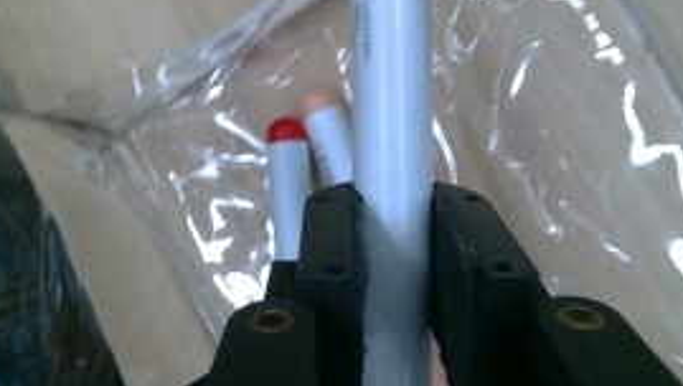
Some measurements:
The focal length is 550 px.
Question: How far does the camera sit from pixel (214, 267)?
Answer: 212 mm

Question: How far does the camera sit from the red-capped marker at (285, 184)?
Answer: 200 mm

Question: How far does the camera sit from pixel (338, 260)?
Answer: 82 mm

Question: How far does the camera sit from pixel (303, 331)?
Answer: 71 mm

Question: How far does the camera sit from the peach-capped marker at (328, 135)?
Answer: 200 mm

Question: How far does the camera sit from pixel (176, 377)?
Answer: 212 mm

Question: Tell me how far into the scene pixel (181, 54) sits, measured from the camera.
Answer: 217 mm

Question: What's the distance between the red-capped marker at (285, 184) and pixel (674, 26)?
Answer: 152 mm

